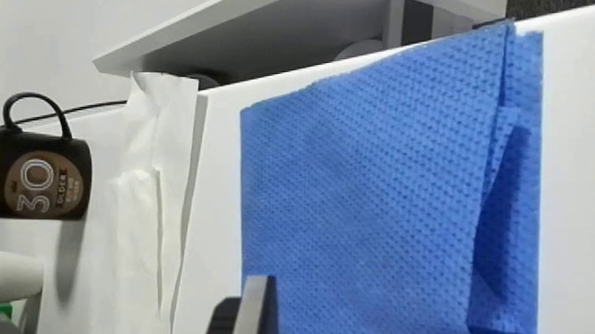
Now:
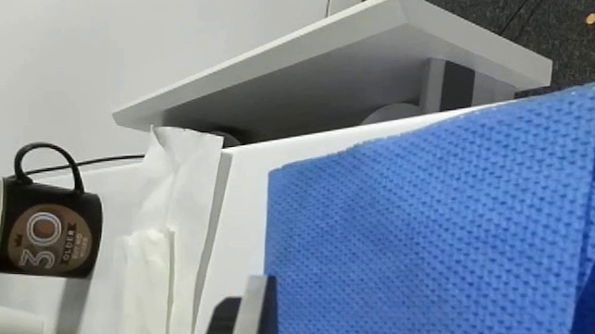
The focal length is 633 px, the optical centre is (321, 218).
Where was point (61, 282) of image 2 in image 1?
[57, 224]
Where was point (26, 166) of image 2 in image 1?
[15, 115]
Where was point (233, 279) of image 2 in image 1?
[215, 210]
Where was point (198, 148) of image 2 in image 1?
[176, 91]
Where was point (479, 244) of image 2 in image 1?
[412, 163]
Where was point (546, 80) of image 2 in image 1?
[501, 12]
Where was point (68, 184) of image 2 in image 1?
[57, 131]
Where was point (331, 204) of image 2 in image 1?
[295, 136]
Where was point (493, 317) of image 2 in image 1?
[422, 223]
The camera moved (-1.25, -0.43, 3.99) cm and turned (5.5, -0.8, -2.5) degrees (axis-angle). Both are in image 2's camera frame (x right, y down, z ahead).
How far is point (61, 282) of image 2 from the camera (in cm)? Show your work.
In image 1: (57, 224)
Lens distortion: small
With the camera's turn undone = (57, 224) rotated by (-5.5, 0.8, 2.5) degrees = (65, 273)
Parallax in y = 273 − 282 = -9 px, too small to triangulate
Depth by eye ≈ 70.1 cm
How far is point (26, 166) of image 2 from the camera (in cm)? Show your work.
In image 1: (15, 115)
Lens distortion: small
With the camera's turn undone = (15, 115) rotated by (-5.5, 0.8, 2.5) degrees = (33, 164)
Parallax in x = 33 − 26 = 7 px, too small to triangulate
Depth by eye ≈ 138.8 cm
